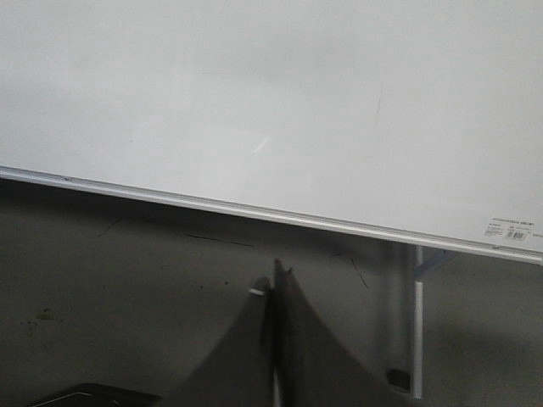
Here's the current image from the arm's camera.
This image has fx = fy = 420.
| lens-to-spot at pixel (361,309) distance | 44.1 inches. |
| farther from viewpoint the spot at pixel (175,334) vs the spot at pixel (400,114) | The spot at pixel (175,334). |
| straight-line distance the spot at pixel (159,258) to the spot at pixel (215,367) | 45.2 inches. |
| the spot at pixel (405,71) distance to camera | 15.4 inches. |
| depth difference (the spot at pixel (159,258) farther than the spot at pixel (194,74)) | 29.5 inches. |
